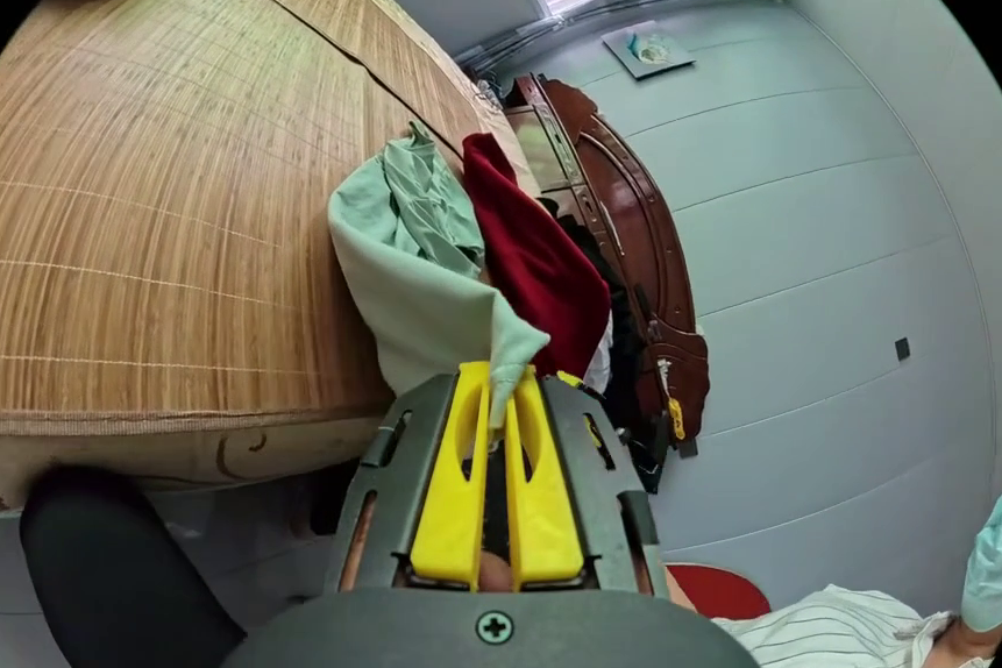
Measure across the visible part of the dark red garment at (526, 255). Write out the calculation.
Physical size ≈ 21.8 cm
Endpoints: (490, 274), (566, 236)
Size in the image = √((566 - 490)² + (274 - 236)²) = 85 px
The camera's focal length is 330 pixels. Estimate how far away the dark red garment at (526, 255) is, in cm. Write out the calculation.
Distance from the camera = focal length · physical size / size in the image = 330 · 21.8 / 85 = 84.6 cm
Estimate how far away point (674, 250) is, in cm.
155.3
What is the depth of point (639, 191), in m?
1.61
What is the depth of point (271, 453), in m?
0.29
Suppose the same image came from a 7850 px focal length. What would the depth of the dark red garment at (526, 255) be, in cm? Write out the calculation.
Distance from the camera = focal length · physical size / size in the image = 7850 · 21.8 / 85 = 2013.3 cm
